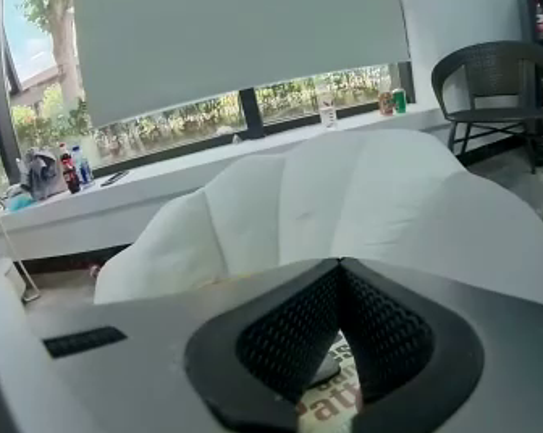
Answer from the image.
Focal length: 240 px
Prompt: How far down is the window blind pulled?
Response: Most of the way down

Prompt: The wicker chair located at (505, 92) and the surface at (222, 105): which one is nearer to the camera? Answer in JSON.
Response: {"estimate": "wicker chair located at (505, 92)"}

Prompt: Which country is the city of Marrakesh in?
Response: Marrakesh is in Morocco.

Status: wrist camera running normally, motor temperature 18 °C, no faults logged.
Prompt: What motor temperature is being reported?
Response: The motor temperature is reported as 18 °C.

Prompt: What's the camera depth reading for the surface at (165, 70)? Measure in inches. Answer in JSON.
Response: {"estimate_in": 42.5}

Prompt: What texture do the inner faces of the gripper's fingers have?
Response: They are covered in a black grid of small raised bumps or dimples.

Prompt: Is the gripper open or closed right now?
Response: The tips look closed together

